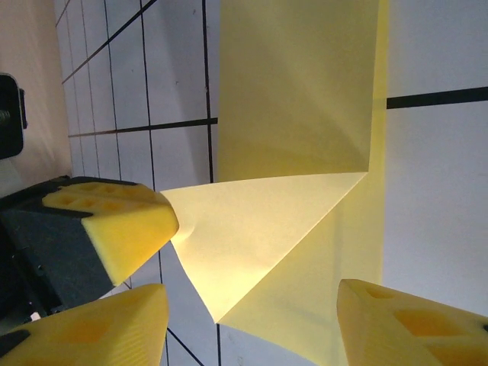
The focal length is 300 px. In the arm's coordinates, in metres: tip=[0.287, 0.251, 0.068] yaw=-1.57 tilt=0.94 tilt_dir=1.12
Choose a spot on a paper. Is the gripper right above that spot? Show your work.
Paper: pixel (328, 221)
Where the gripper would land: (353, 256)
Offset right in the image ≈ -0.012 m
Offset up in the image ≈ 0.014 m
Image right, in the arm's axes = (cos(yaw), sin(yaw)) = (cos(-1.57), sin(-1.57)) = (0.001, -1.000)
Image up, in the arm's axes = (-sin(yaw), cos(yaw)) = (1.000, 0.001)
Move = offset right · image right + offset up · image up = -0.012 · (0.001, -1.000) + 0.014 · (1.000, 0.001) = (0.014, 0.012) m
New position = tip + move = (0.287, 0.251) + (0.014, 0.012) = (0.301, 0.263) m
Length of the move = √(0.014² + 0.012²) = 0.018 m
Lined up (within 0.02 m)? 0.018 < 0.02, so yes
